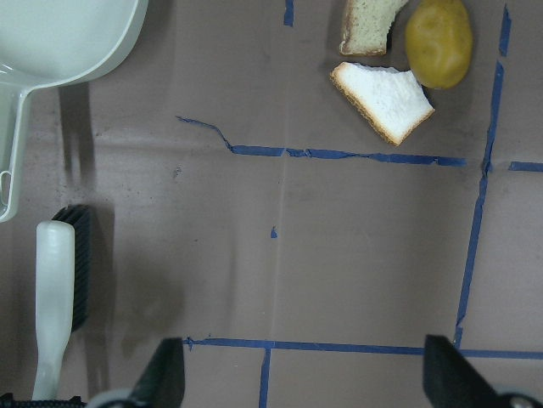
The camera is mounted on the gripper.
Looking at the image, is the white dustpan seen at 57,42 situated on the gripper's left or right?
Left, as far as I can tell.
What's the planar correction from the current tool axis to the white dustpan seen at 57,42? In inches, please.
Shift 9.7 in to the left and 7.9 in up.
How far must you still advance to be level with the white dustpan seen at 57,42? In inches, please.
11.3 in forward.
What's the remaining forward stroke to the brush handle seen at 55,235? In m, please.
Around 0.245 m forward.
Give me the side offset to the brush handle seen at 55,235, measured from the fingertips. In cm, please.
It comes to 23.6 cm to the left.
